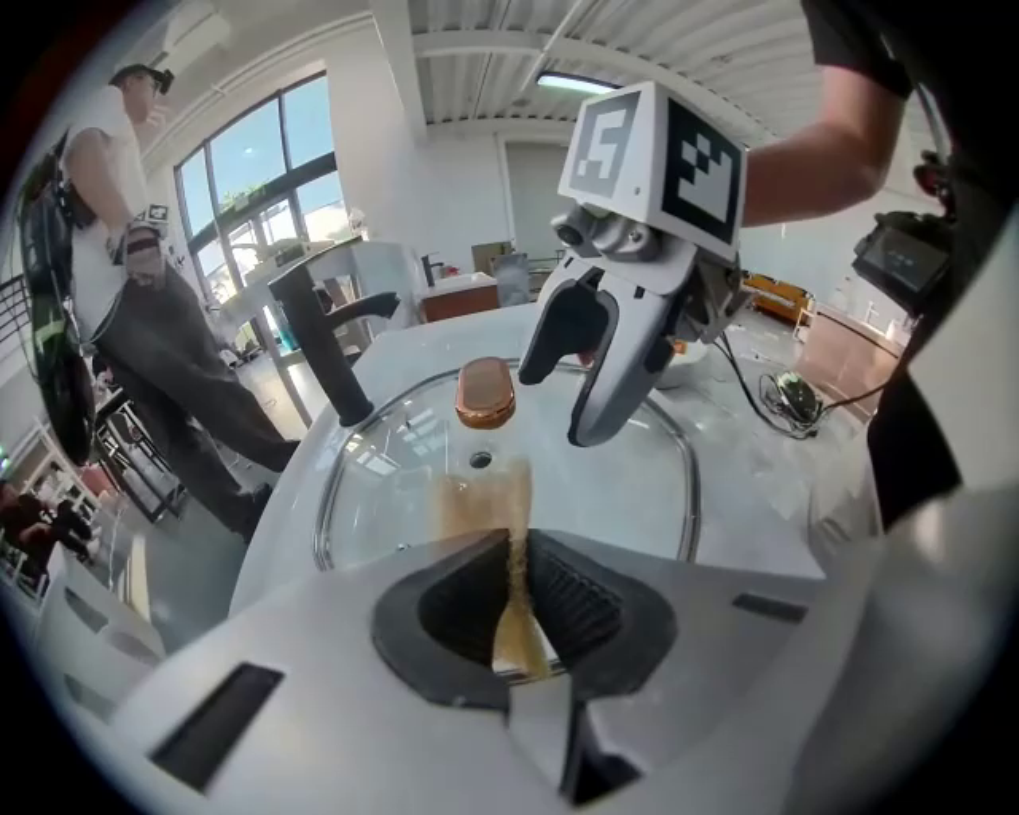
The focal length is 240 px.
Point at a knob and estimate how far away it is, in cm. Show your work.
Position in the image: (484, 395)
Opposite edges: (456, 393), (515, 393)
Size in the image = 515 - 456 = 59 px
True size ≈ 3.6 cm
Depth = focal length · true size / size in the image = 240 · 3.6 / 59 = 14.6 cm
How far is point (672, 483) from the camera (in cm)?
15.1
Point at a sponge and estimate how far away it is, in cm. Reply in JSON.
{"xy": [486, 510], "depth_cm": 11.2}
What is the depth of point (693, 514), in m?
0.125
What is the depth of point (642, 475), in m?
0.165
